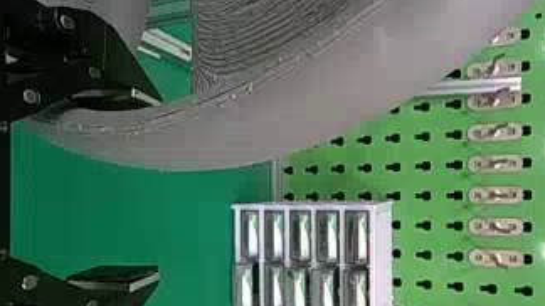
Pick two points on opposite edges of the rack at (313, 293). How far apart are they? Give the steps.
Real span ≈ 24.7 cm
Opposite edges: (232, 295), (391, 295)
Span in the image = 391 - 232 = 159 px
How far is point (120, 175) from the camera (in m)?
0.38
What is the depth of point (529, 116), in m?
0.55
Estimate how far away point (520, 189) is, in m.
0.56
